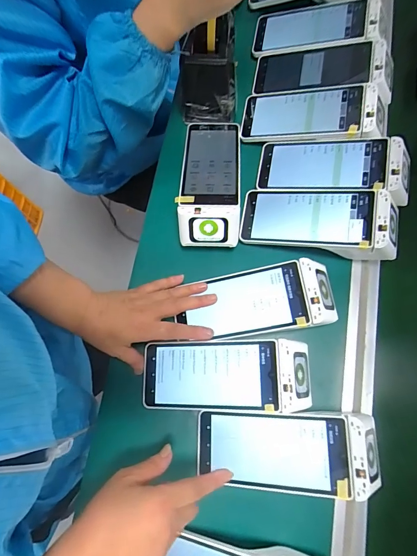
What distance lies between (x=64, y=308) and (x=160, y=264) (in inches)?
6.87

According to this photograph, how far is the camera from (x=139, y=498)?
0.31 m

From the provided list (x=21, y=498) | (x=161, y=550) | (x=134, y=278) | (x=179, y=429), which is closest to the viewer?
(x=21, y=498)

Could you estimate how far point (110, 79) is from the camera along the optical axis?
1.273ft

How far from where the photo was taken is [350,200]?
1.373 ft

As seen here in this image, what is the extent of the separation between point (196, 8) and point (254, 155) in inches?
7.77

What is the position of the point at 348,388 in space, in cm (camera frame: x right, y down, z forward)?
(17.2, 13.6, 41.9)

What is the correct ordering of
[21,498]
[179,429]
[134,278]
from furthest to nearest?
[134,278]
[179,429]
[21,498]

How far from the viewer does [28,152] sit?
1.485 feet

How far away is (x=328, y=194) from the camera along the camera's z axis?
1.412ft

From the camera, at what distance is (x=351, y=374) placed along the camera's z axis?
1.394 feet

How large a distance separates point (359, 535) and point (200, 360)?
0.910 feet

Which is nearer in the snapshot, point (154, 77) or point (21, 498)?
point (21, 498)

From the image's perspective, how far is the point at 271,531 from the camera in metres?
0.39

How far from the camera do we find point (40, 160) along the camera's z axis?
465 millimetres

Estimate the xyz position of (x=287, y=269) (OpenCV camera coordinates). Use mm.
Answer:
(95, -10, 409)

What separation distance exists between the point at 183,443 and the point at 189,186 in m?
0.32

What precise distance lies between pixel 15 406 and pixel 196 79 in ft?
1.44

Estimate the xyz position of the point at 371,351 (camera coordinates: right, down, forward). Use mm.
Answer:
(208, 93, 433)

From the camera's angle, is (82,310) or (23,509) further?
(82,310)

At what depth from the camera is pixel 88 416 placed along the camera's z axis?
1.454 ft

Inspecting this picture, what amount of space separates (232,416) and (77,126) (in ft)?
1.32

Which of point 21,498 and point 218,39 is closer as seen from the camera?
point 21,498
